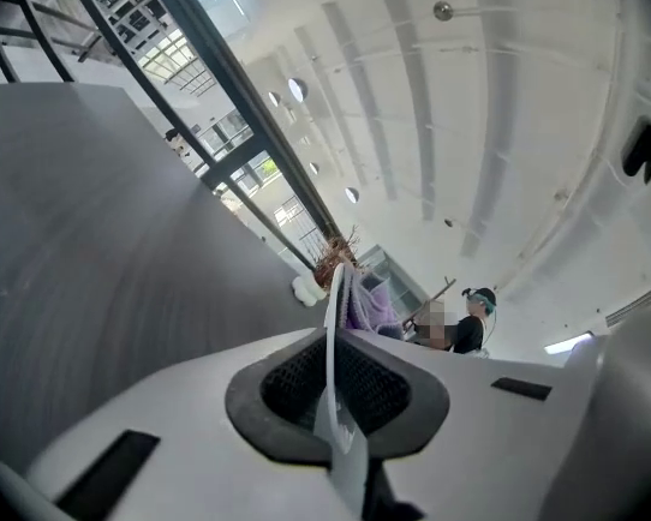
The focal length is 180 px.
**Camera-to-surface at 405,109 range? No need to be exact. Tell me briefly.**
Around 9 feet.

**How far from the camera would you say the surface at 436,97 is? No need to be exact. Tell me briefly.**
Approximately 7 feet.

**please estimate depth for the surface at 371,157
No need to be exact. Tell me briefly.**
Depth: 17 feet.

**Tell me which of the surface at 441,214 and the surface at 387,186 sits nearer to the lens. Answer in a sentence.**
The closer one is the surface at 441,214.

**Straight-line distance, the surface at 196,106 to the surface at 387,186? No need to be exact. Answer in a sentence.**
I get 24 feet.

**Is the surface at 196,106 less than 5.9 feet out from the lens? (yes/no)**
No

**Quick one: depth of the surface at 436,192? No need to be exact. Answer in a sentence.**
It's about 13 feet away.

